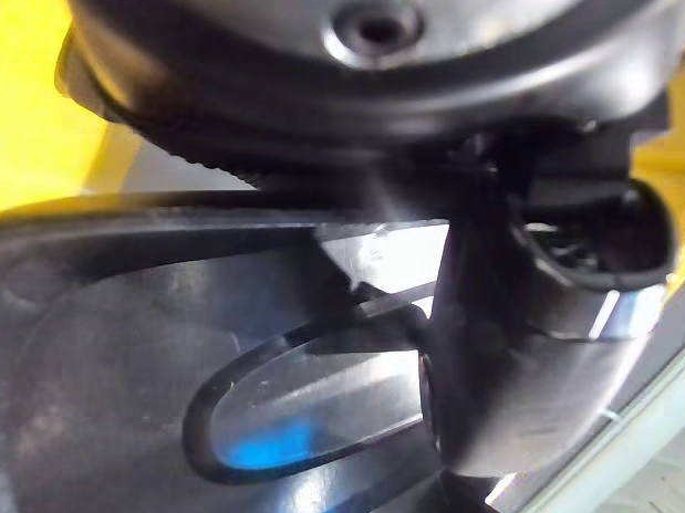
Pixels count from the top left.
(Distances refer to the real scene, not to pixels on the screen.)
Q: distance between the spot at x=127, y=310 and the spot at x=114, y=352?
Answer:
Approximately 0.9 centimetres
Find the distance between the spot at x=509, y=456 and the camera.
Answer:
Approximately 6.8 centimetres
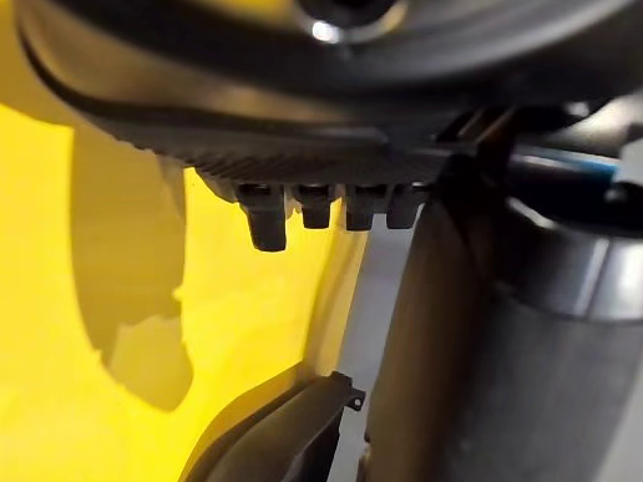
Q: distance between the spot at x=328, y=140 and the spot at x=119, y=92?
Answer:
Approximately 3.2 centimetres
Find the distance between the spot at x=190, y=132 and the camera.
Answer:
Approximately 6.3 centimetres
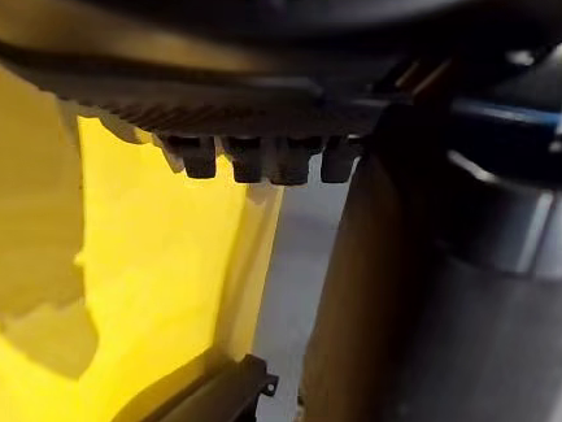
Q: distance between the spot at x=322, y=307 and the spot at x=445, y=338?
Answer:
Approximately 3.3 centimetres
Find the distance between the spot at x=166, y=203 and the camera.
Answer:
Approximately 21.1 centimetres
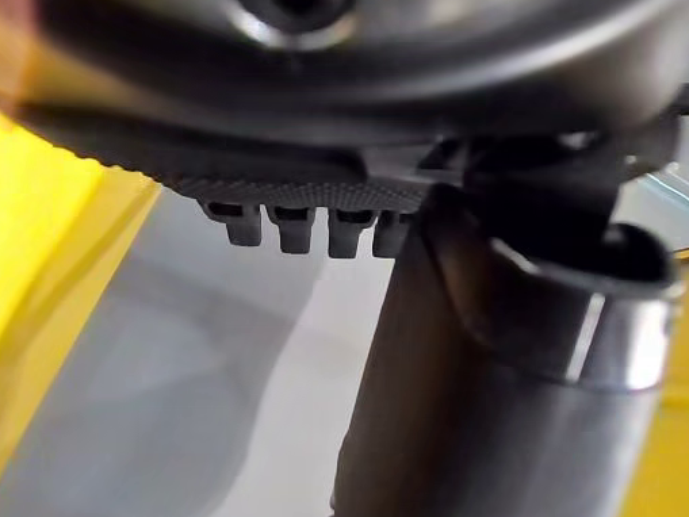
Q: distance between the spot at x=482, y=380 and the spot at x=433, y=195?
Answer:
Approximately 2.7 centimetres
Find the distance between the spot at x=187, y=108 and the camera.
Answer:
Approximately 4.6 centimetres
